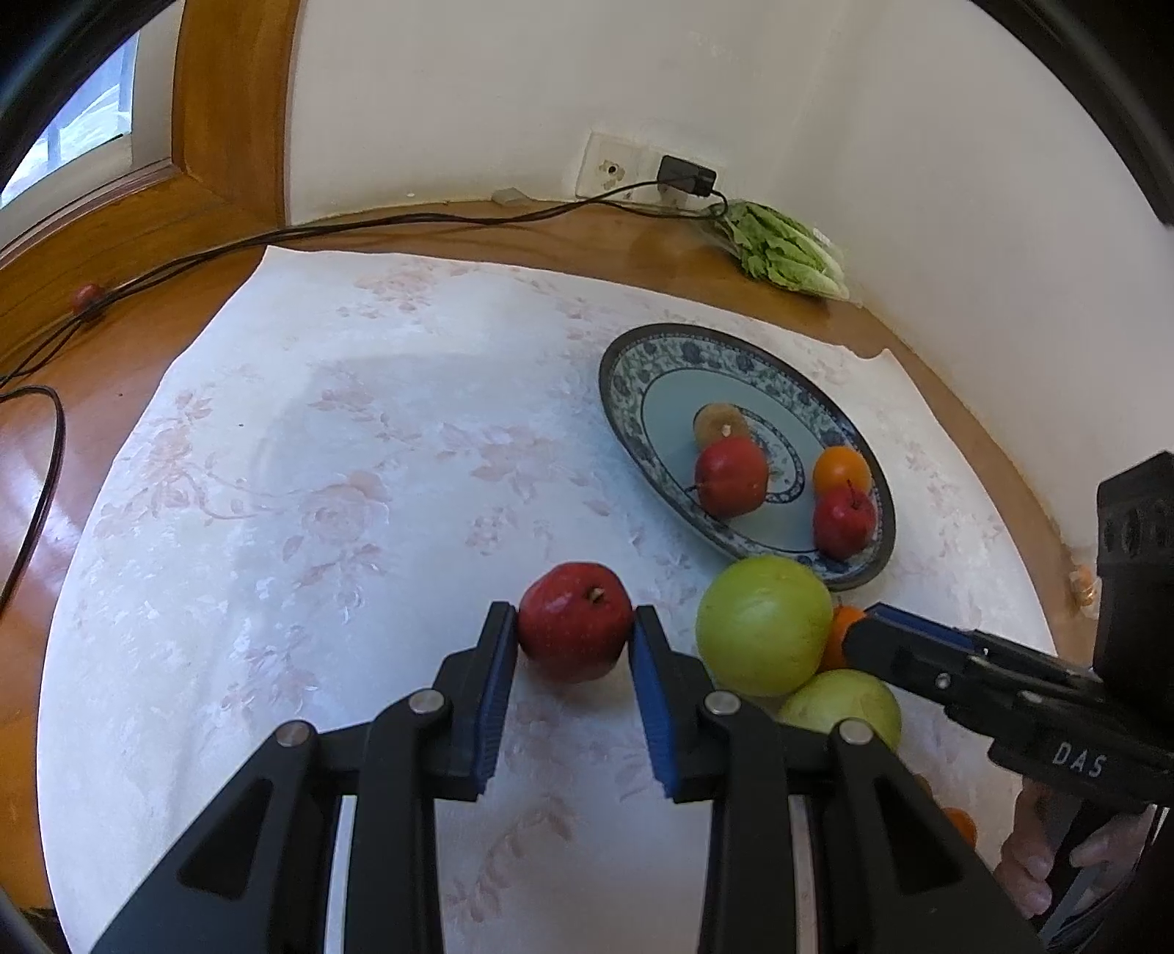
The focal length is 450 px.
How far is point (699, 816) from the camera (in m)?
0.112
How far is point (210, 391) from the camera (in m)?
0.158
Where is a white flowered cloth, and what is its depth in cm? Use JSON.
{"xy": [381, 442], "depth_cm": 16.6}
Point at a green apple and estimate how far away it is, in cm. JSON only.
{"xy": [764, 617], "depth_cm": 11.8}
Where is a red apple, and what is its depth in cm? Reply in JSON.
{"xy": [572, 614], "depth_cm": 10.8}
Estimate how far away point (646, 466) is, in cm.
17.9
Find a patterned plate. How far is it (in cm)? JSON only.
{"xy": [658, 372], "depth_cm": 23.3}
